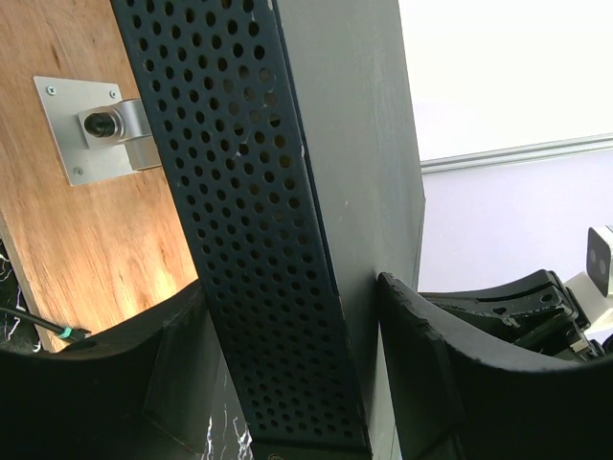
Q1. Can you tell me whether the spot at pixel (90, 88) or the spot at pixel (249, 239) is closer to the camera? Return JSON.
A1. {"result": "spot at pixel (249, 239)"}

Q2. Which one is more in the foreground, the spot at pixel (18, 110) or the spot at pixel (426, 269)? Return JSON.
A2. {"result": "spot at pixel (18, 110)"}

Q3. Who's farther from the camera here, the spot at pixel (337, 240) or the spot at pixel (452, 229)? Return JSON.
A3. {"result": "spot at pixel (452, 229)"}

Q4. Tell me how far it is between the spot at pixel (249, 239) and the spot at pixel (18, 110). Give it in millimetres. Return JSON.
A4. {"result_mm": 331}

